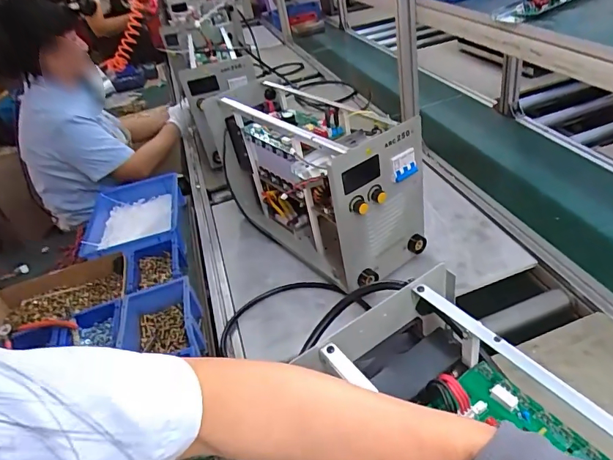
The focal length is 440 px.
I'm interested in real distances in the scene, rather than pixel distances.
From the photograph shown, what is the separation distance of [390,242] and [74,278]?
67.0cm

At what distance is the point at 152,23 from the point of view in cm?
228.5

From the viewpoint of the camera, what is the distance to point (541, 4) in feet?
2.461

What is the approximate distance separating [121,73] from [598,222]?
217.0 centimetres

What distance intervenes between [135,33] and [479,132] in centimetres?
182.7

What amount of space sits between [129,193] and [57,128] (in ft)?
0.849

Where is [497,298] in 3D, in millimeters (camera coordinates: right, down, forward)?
(363, 130, 811)

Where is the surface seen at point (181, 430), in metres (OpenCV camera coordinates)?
(-0.081, 0.132, 0.298)

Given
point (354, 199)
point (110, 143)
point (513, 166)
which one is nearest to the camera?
point (354, 199)

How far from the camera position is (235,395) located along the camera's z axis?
1.023 feet

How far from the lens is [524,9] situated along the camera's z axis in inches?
29.98

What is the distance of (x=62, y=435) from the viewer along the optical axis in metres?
0.257

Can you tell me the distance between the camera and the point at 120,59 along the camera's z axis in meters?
2.285

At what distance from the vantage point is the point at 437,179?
1.081 metres

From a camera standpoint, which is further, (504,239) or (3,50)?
(3,50)

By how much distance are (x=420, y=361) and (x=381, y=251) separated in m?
0.413

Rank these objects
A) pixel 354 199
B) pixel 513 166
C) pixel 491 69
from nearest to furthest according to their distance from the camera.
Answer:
1. pixel 354 199
2. pixel 513 166
3. pixel 491 69

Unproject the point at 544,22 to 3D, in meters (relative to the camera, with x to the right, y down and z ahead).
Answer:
(0.418, -0.364, 0.743)

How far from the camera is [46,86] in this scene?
130.9 centimetres

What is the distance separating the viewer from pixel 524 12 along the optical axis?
0.761 metres

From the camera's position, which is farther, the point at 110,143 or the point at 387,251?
the point at 110,143

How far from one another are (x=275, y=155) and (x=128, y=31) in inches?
71.11
